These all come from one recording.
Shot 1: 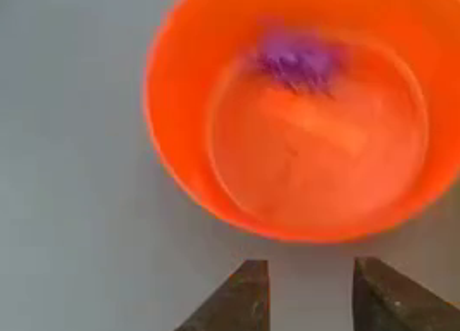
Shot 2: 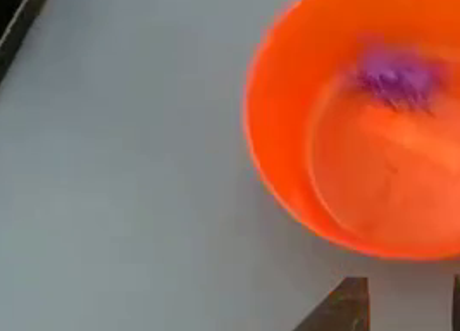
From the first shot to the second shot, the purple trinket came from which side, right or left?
Left
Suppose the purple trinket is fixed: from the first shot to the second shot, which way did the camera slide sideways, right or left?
Left
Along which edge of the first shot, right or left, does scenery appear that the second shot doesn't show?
Right
